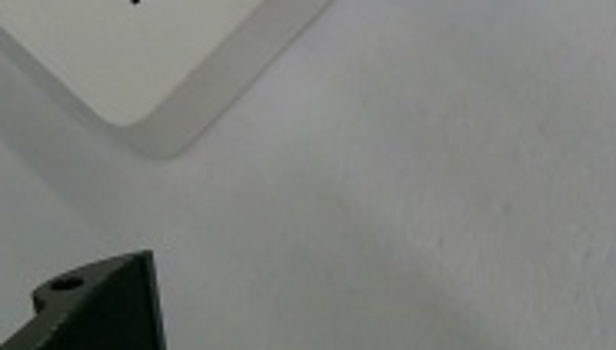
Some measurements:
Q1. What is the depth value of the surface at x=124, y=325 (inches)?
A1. 3.6 inches.

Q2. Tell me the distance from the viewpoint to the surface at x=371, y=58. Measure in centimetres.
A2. 21.1 centimetres.

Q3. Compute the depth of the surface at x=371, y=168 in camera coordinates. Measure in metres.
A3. 0.203 metres.

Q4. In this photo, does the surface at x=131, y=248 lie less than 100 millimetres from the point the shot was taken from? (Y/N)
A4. N.

